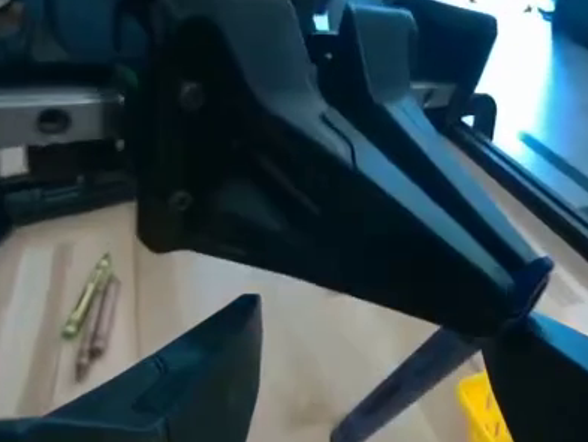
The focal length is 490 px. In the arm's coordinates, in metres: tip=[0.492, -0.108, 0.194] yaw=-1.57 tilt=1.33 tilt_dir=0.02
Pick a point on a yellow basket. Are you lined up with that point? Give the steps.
Yellow basket: at (491, 441)
Spot straight below the gripper: (381, 322)
Error right in the image ≈ 0.053 m
Error up in the image ≈ 0.053 m, ignoring height (the point only appears below the landing spot because of the viewpoint)
Image right, in the arm's axes = (cos(yaw), sin(yaw)) = (cos(-1.57), sin(-1.57)) = (0.001, -1.000)
Image up, in the arm's axes = (-sin(yaw), cos(yaw)) = (1.000, 0.001)
Move = error right · image right + error up · image up = 0.053 · (0.001, -1.000) + 0.053 · (1.000, 0.001) = (0.053, -0.053) m
New position = tip + move = (0.492, -0.108) + (0.053, -0.053) = (0.545, -0.161) m
Length of the move = √(0.053² + (-0.053)²) = 0.075 m
Lined up (within 0.02 m)? 0.075 ≥ 0.02, so no
